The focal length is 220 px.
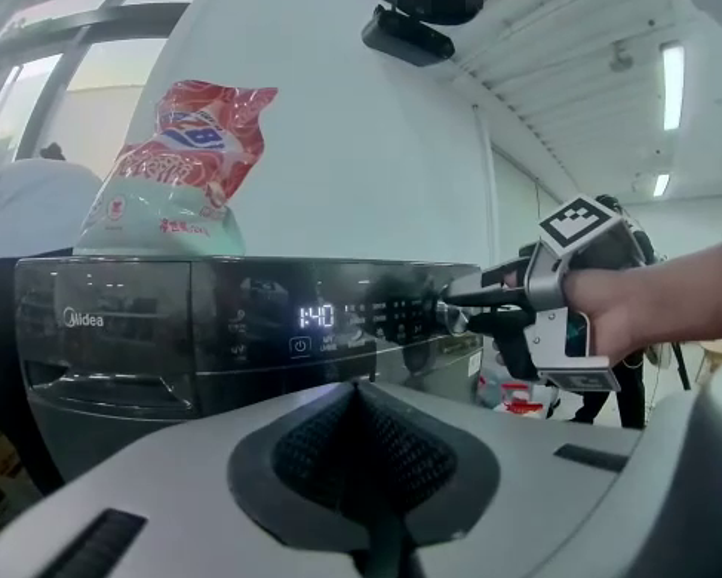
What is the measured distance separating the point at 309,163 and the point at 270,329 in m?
1.118

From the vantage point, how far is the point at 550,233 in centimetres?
16.9

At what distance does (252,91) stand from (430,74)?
2157 millimetres

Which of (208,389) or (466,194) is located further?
(466,194)

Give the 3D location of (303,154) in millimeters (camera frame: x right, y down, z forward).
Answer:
(-294, -686, 1007)

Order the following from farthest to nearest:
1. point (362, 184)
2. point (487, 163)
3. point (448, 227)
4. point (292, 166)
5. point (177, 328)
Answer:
1. point (487, 163)
2. point (448, 227)
3. point (362, 184)
4. point (292, 166)
5. point (177, 328)

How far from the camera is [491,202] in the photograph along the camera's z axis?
185.5 cm

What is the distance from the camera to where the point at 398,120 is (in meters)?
1.291

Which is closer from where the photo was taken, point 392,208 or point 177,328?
point 177,328

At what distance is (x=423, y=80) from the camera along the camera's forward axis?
140.8 cm

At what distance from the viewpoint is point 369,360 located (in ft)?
0.646

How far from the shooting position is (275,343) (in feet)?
0.512

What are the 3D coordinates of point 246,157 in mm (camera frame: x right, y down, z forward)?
(-148, -169, 242)

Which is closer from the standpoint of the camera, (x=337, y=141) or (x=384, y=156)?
(x=337, y=141)

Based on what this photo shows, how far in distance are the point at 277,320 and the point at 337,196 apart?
3.579 ft

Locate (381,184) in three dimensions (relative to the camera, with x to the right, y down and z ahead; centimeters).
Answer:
(12.7, -62.5, 125.1)

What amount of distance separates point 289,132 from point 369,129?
1.685 ft

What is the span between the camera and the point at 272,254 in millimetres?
981

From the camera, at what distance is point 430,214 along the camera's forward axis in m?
1.463

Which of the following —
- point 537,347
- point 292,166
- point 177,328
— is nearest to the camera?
point 177,328

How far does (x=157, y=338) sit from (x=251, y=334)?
7.1cm

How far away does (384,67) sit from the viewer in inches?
47.81

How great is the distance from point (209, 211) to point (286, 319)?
14.6cm
